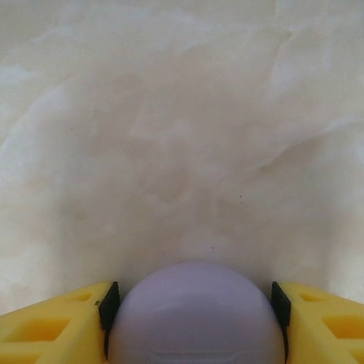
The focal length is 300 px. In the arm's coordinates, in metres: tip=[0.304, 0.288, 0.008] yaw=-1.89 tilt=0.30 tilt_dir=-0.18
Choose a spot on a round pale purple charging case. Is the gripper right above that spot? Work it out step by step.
Round pale purple charging case: at (196, 314)
Spot straight below the gripper: (196, 297)
Offset right in the picture ~ 0.001 m
Offset up in the picture ~ 0.007 m (measured parallel to the ground, though from here the point appears below the landing spot)
Picture right, in the arm's axes = (cos(yaw), sin(yaw)) = (cos(-1.89), sin(-1.89)) = (-0.314, -0.949)
Picture up, in the arm's axes = (-sin(yaw), cos(yaw)) = (0.949, -0.314)
Move = offset right * picture right + offset up * picture up = 0.001 * (-0.314, -0.949) + 0.007 * (0.949, -0.314) = (0.006, -0.003) m
New position = tip + move = (0.304, 0.288) + (0.006, -0.003) = (0.310, 0.285) m
Length of the move = sqrt(0.006**2 + (-0.003)**2) = 0.007 m
Lined up (within 0.02 m)? 0.007 < 0.02, so yes
